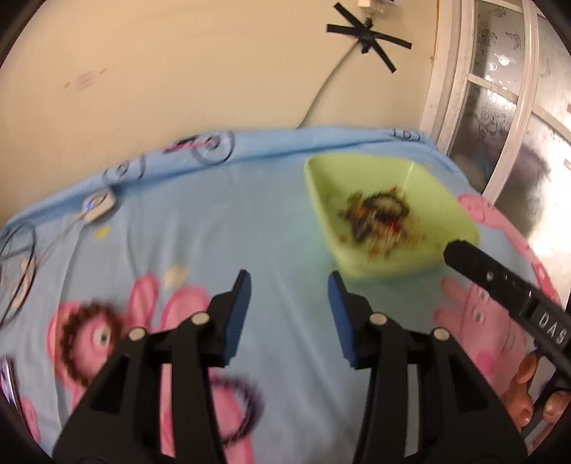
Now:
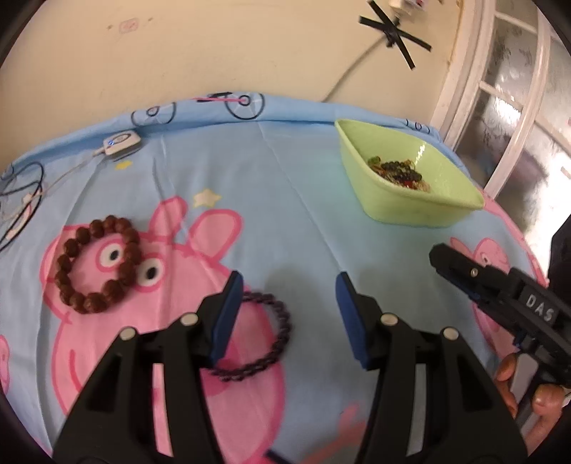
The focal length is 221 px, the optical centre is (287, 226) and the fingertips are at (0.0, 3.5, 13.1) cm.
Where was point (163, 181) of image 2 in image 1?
[137, 255]
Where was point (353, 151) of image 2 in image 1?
[319, 207]
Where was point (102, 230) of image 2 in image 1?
[90, 314]
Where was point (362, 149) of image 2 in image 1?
[340, 184]
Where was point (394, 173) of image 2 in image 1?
[376, 212]
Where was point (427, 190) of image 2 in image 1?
[413, 230]
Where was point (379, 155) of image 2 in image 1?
[361, 187]
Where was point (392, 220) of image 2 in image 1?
[373, 274]
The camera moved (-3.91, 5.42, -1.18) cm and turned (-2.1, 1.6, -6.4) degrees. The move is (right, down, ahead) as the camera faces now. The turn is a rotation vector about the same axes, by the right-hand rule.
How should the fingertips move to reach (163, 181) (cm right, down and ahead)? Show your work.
Match in image 1: (137, 255)
Lens distortion: too large to triangulate
Depth ≈ 20.9 cm
Right of the camera ≈ -13.5 cm
Down from the camera ≈ -4.9 cm
From the fingertips = (right, down, depth) - fingertips = (-13.5, -4.9, 20.9) - (0.0, 3.5, 13.1) = (-13.5, -8.4, 7.8) cm
Is that point where the fingertips would close? no
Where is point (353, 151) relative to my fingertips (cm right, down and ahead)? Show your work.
Match in image 1: (319, 207)
Lens distortion: too large to triangulate
Depth ≈ 19.5 cm
Right of the camera ≈ 6.3 cm
Down from the camera ≈ -7.2 cm
From the fingertips = (right, down, depth) - fingertips = (6.3, -7.2, 19.5) - (0.0, 3.5, 13.1) = (6.3, -10.7, 6.4) cm
Is that point where the fingertips would close? no
